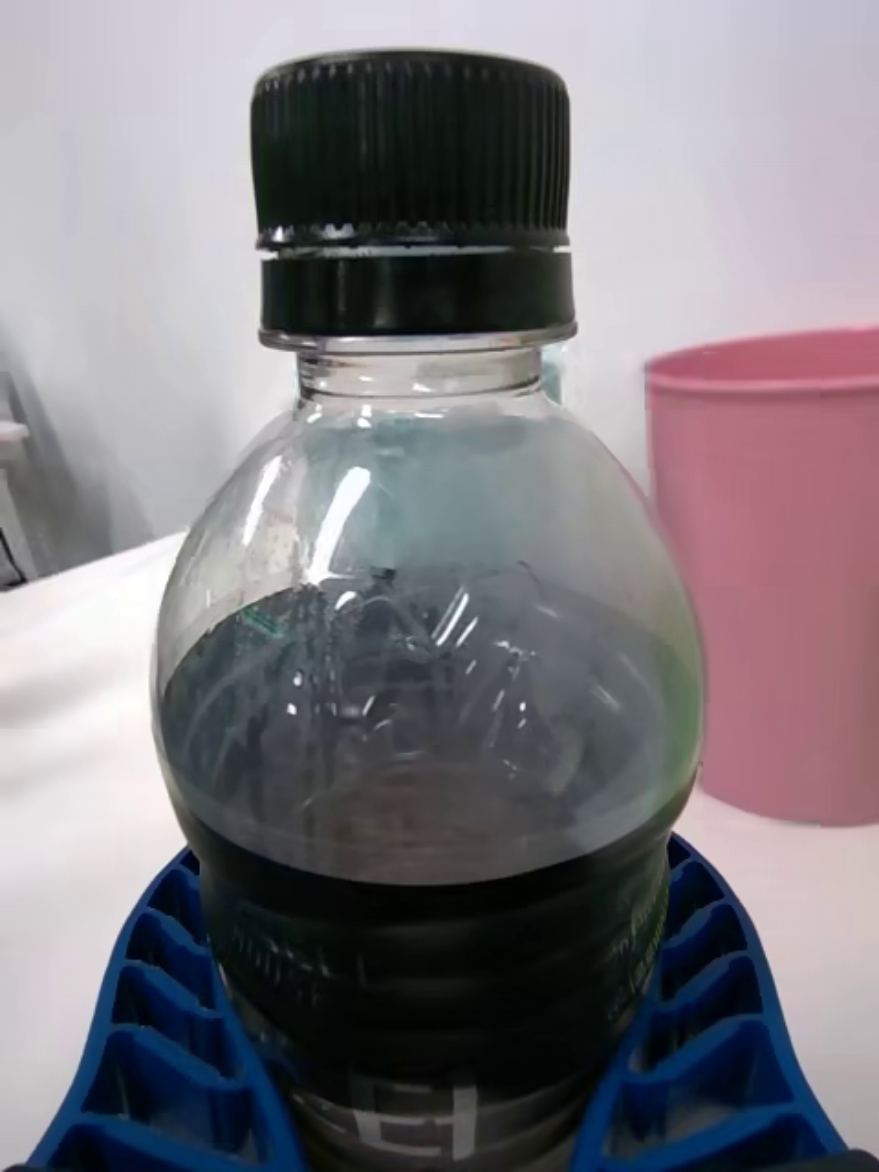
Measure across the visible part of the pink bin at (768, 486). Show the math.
True size ≈ 26.1 cm
Edges: (762, 339), (762, 813)
Size in pixels = 813 - 339 = 474 px
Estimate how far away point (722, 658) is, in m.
0.347
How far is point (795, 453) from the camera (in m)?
0.286
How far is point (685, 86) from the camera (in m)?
0.413
